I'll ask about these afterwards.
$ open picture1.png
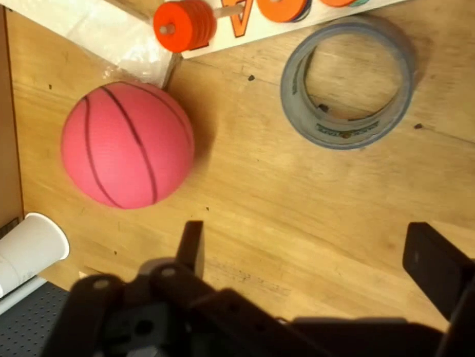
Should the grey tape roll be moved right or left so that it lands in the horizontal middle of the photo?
left

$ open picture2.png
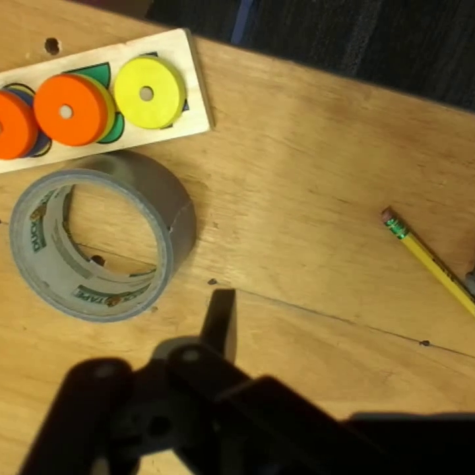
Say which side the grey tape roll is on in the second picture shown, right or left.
left

